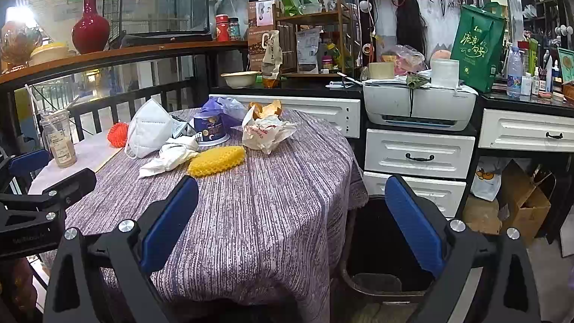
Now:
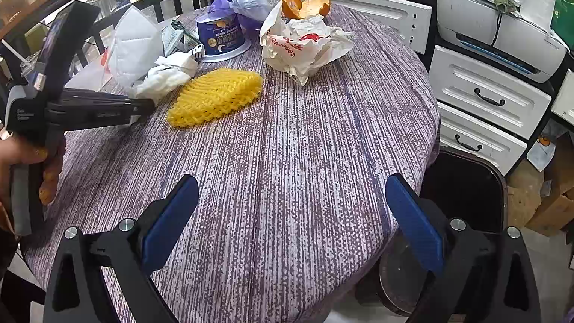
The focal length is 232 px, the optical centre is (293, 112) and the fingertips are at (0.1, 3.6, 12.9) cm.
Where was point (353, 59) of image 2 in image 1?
[298, 140]
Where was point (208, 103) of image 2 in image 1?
[214, 162]
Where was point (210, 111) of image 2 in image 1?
[216, 167]
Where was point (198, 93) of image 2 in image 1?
[205, 158]
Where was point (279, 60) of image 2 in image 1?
[254, 140]
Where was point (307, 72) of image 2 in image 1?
[270, 146]
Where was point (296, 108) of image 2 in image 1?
[266, 165]
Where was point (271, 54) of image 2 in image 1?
[249, 136]
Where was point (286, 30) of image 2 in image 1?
[255, 124]
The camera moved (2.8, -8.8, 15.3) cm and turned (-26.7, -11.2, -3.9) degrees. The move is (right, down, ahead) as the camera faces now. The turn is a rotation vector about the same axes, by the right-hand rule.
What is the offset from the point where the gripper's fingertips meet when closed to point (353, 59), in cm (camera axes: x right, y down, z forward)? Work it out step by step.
Match in image 1: (298, 140)
Lens distortion: too large to triangulate
Depth by eye ≈ 29.1 cm
Right of the camera ≈ 7.9 cm
Down from the camera ≈ -7.0 cm
From the fingertips = (right, down, depth) - fingertips = (7.9, -7.0, 29.1) - (0.1, 3.6, 12.9) = (7.8, -10.6, 16.2) cm
Would the fingertips close on that exact spot? no
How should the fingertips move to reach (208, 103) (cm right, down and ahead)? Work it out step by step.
Match in image 1: (214, 162)
Lens distortion: small
Corrected for the turn = (214, 162) rotated by (26.7, 11.2, 3.9) degrees = (263, 48)
Parallax in x = 263 - 208 = 55 px
Pixels from centre = 263 - 293 = -30 px
Depth = (focal length * move right - pixels from centre * move ahead) / parallax = (232 * 2.8 - (-30) * 15.3) / 55 = (649.6 - (-459)) / 55 = 1108.6 / 55 = 20.2 cm
Right of the camera ≈ -7.7 cm
Down from the camera ≈ -0.9 cm
From the fingertips = (right, down, depth) - fingertips = (-7.7, -0.9, 20.2) - (0.1, 3.6, 12.9) = (-7.8, -4.5, 7.3) cm
Would the fingertips close on that exact spot? no
